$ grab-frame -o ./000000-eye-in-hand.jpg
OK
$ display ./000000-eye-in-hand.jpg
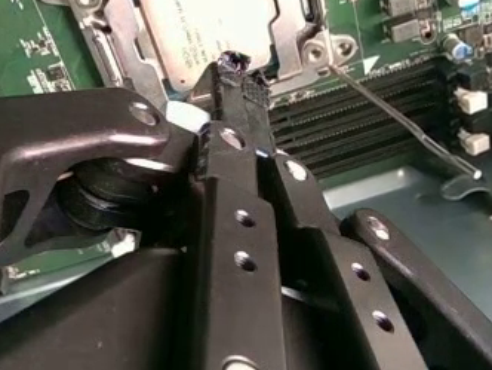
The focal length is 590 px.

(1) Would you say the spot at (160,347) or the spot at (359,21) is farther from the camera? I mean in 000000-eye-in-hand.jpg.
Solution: the spot at (359,21)
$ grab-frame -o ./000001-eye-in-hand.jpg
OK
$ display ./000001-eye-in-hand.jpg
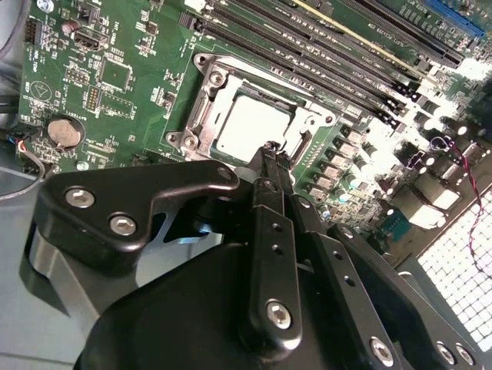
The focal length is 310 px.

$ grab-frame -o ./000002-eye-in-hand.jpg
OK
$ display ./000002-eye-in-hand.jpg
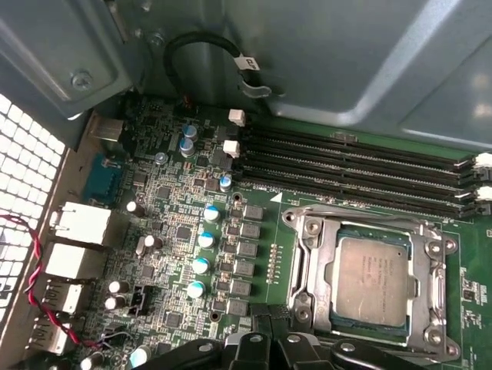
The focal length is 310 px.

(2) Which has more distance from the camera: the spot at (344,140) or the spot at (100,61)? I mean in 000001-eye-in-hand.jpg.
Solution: the spot at (344,140)
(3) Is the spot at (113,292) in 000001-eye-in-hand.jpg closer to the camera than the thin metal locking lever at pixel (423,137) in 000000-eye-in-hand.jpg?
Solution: yes
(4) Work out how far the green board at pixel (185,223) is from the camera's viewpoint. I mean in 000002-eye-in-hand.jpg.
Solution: 174 mm
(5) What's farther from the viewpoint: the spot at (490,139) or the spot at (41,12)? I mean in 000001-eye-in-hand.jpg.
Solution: the spot at (490,139)
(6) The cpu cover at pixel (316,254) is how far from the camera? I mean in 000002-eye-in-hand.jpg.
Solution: 165 mm
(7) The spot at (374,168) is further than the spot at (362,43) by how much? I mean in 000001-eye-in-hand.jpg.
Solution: 53 mm
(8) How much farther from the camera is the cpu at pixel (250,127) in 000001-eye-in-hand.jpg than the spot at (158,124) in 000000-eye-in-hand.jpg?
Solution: 90 mm
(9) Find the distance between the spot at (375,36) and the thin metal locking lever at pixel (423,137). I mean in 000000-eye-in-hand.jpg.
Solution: 48 mm
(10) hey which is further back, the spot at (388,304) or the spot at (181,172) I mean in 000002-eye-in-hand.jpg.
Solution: the spot at (181,172)
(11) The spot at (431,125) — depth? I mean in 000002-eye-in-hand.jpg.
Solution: 178 mm
